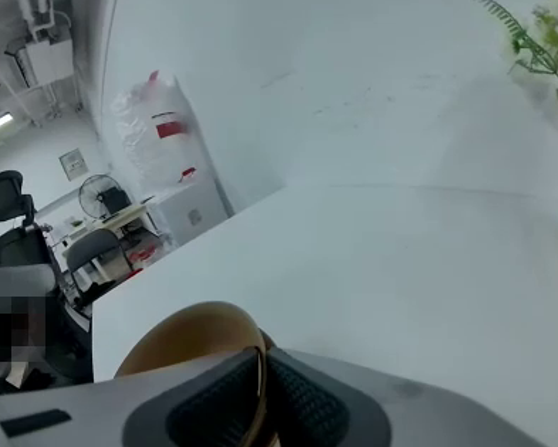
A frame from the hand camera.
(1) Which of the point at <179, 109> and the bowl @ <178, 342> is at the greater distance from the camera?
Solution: point at <179, 109>
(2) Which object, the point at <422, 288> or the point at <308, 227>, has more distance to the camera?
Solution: point at <308, 227>
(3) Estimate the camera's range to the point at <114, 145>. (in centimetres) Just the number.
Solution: 265.7
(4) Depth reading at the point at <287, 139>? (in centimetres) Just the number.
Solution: 59.9
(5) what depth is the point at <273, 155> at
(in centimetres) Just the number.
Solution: 66.6
